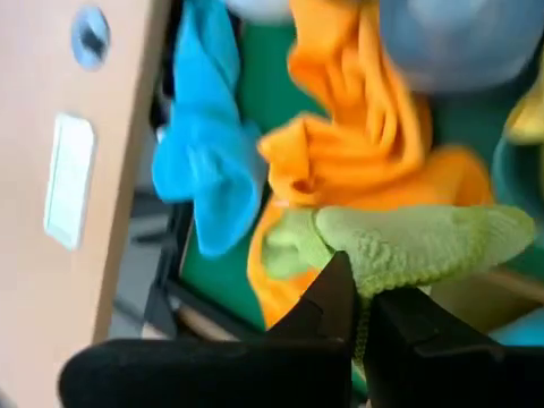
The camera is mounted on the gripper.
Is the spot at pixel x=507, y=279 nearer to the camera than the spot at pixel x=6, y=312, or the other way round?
the spot at pixel x=507, y=279
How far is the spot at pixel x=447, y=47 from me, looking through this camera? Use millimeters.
183 mm
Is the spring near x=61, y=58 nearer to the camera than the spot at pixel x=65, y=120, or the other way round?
not in this picture
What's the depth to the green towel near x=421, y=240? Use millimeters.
89 mm
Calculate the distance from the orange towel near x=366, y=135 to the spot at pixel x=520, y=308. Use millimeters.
187 mm
